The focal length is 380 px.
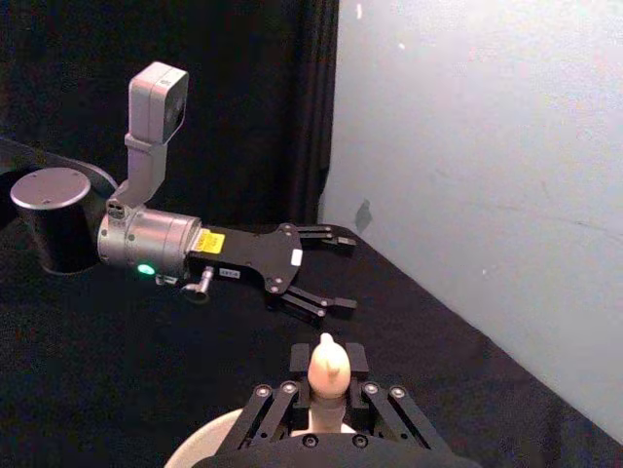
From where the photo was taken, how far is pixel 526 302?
44.8cm

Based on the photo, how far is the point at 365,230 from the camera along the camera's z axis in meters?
0.809

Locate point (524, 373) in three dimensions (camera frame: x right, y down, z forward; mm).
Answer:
(243, 158, 429)

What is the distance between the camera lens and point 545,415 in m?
0.371

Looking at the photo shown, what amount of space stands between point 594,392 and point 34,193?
54.7cm

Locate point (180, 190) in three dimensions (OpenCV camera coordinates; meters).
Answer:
(-0.306, -0.104, 0.910)

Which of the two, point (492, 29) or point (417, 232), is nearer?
point (492, 29)

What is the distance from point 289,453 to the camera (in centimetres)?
9.4

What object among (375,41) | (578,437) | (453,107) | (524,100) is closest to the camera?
(578,437)

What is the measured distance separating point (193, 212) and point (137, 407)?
64.5 cm

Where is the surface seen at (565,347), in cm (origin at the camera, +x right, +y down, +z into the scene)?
(27.3, 12.1, 40.5)

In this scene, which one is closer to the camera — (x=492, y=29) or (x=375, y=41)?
(x=492, y=29)

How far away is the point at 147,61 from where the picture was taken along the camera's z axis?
0.796m

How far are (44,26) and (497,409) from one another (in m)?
0.950

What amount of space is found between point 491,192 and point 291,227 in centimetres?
28.3

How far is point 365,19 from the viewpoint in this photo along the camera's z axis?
777 millimetres

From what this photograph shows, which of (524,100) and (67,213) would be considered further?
(524,100)

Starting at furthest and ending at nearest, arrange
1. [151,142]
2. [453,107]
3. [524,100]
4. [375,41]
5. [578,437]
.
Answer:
1. [375,41]
2. [453,107]
3. [524,100]
4. [578,437]
5. [151,142]

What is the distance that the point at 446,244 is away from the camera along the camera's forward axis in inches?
22.67

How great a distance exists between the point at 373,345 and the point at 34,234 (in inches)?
14.37

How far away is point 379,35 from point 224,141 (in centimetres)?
41.4

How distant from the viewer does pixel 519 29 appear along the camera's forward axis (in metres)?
0.444

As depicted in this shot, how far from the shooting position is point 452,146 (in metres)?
0.556
